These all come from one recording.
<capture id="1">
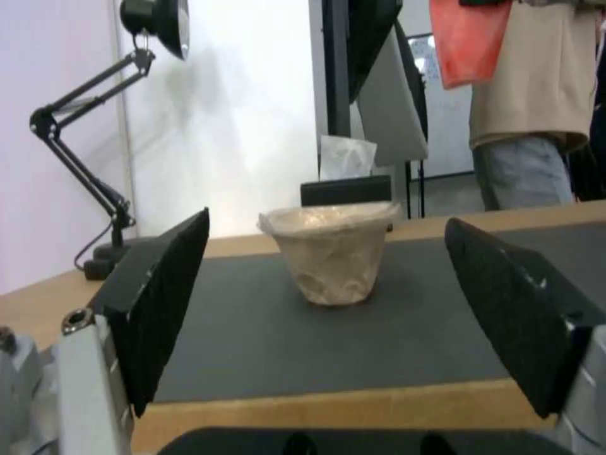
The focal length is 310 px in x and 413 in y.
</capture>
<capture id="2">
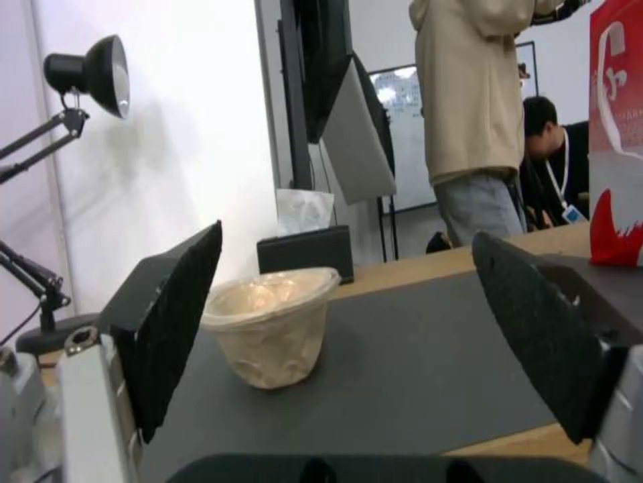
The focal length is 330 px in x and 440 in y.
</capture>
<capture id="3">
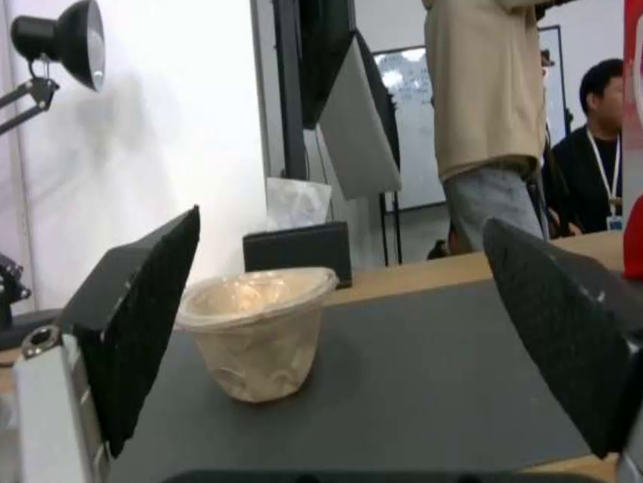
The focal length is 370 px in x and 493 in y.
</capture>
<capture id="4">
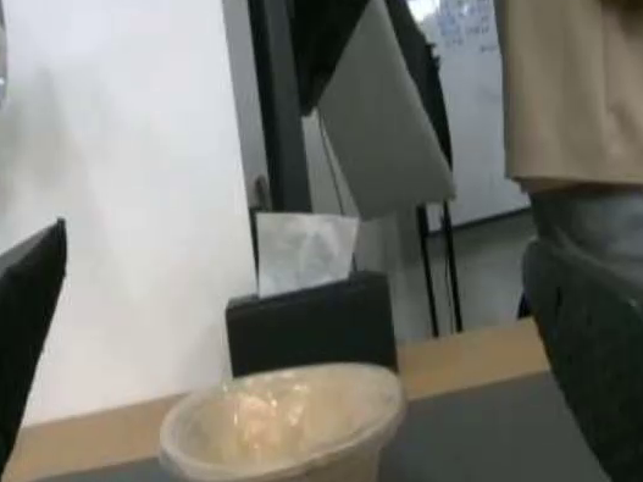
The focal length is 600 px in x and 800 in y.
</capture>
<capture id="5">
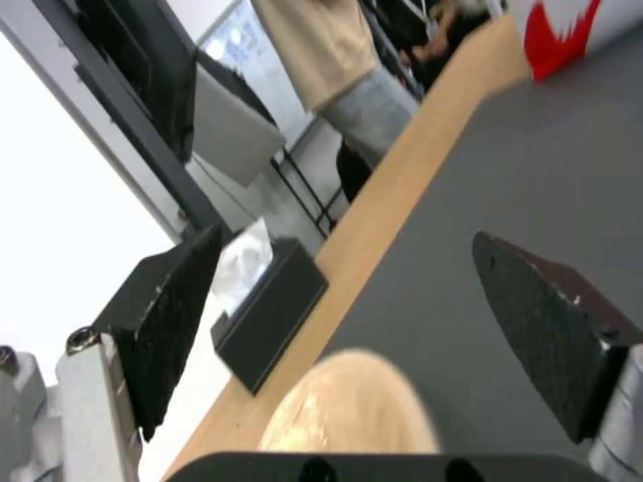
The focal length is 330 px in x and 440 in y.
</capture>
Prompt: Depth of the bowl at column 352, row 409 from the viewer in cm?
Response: 26.9

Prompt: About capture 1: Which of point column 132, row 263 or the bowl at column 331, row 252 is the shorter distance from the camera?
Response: point column 132, row 263

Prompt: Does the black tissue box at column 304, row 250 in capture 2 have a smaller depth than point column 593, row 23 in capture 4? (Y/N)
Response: Y

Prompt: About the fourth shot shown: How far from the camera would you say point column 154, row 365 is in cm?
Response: 87.2

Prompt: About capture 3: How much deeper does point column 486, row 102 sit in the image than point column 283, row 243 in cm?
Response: 56.6

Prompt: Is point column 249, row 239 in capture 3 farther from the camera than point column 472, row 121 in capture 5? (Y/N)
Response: Y

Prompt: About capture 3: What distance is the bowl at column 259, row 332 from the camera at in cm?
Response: 25.1

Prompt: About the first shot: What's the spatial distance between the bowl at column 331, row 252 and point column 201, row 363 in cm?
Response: 12.2

